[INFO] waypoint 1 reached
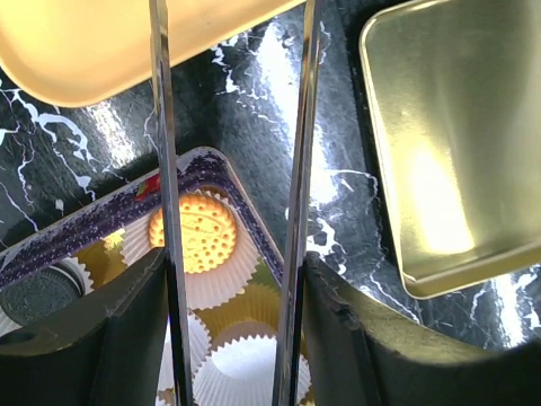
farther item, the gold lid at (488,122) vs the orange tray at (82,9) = the gold lid
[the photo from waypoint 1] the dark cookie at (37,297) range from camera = 24.4 cm
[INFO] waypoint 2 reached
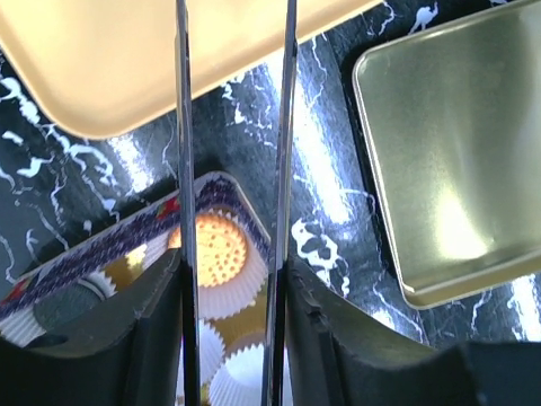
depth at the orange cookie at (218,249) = 27.2 cm
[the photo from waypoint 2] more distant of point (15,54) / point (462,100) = point (462,100)
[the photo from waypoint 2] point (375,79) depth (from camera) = 26.2 cm
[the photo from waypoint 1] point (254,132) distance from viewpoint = 24.4 cm
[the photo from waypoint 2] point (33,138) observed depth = 25.1 cm
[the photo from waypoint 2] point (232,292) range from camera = 27.4 cm
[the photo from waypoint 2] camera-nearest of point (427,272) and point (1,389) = point (1,389)
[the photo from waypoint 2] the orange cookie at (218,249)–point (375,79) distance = 13.9 cm
